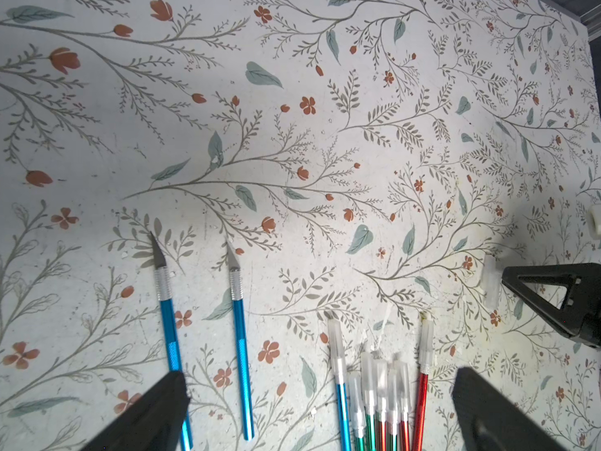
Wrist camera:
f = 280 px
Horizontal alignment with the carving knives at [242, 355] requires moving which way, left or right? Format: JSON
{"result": "left"}

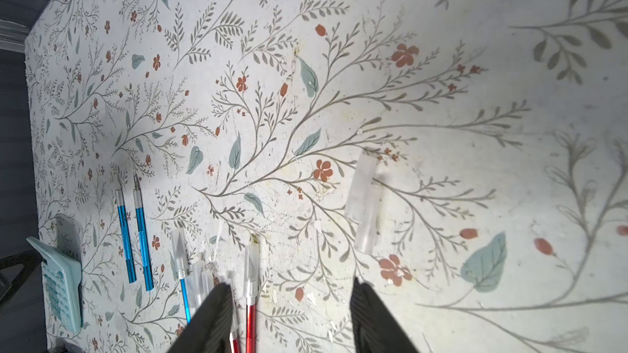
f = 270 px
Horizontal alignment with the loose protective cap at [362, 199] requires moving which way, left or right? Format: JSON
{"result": "right"}

